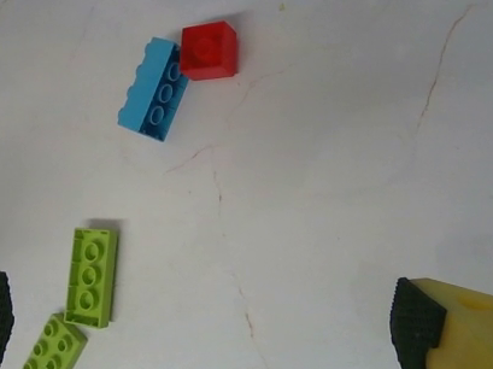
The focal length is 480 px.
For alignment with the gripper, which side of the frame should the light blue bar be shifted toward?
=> Right
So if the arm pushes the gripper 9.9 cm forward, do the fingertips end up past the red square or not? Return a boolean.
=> False
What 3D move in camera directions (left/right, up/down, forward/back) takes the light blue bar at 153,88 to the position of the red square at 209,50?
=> Right: 3.6 cm / up: 2.4 cm / back: 0.3 cm
